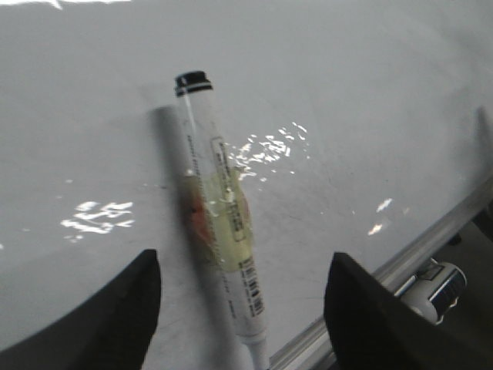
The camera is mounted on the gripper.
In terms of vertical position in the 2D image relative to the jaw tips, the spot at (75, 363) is further down.
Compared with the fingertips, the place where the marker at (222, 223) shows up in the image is higher.
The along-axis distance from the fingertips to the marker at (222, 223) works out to 0.039 meters.
